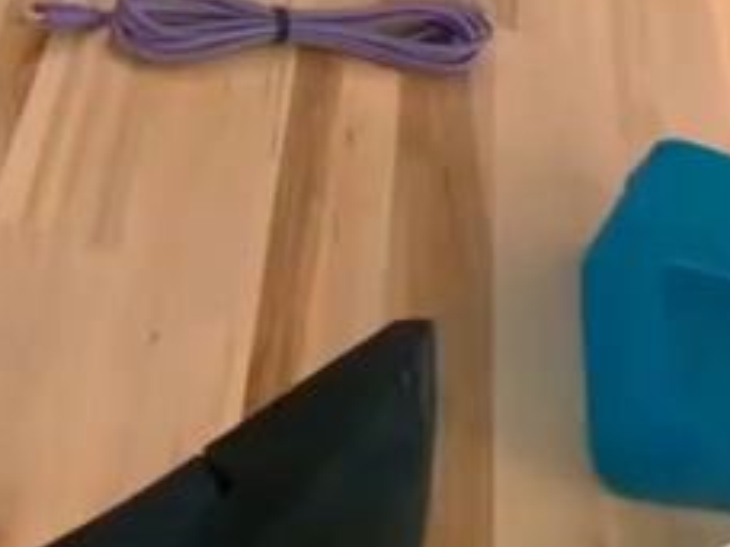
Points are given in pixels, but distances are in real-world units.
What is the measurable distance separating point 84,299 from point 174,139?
72mm

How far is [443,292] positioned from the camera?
1.308 feet

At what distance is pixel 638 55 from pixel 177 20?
233mm

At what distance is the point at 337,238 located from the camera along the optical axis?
0.395m

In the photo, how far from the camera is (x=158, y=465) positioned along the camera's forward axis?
0.335 meters

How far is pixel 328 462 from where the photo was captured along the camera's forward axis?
0.247ft

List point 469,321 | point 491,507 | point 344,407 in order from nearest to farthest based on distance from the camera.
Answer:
1. point 344,407
2. point 491,507
3. point 469,321

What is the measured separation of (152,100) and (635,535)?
238mm

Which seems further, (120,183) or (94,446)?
(120,183)

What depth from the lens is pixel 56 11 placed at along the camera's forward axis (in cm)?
39.8

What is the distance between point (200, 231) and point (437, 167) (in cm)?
10.3

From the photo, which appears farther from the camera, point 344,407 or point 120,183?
point 120,183

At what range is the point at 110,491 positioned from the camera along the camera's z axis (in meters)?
0.327

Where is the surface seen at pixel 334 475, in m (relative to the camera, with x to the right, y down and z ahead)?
(-0.002, 0.014, 0.075)

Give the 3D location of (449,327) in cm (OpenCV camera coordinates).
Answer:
(3.3, 2.0, 39.3)

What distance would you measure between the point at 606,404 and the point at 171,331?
0.155 metres

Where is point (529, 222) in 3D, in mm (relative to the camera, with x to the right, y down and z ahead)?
(70, -21, 431)

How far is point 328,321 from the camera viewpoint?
14.85 inches

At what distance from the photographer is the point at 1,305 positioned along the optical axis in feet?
1.127

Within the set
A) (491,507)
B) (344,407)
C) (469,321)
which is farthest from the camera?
(469,321)

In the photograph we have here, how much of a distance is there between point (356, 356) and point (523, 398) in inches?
11.76

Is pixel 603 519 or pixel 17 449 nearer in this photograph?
pixel 17 449

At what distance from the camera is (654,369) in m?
0.351
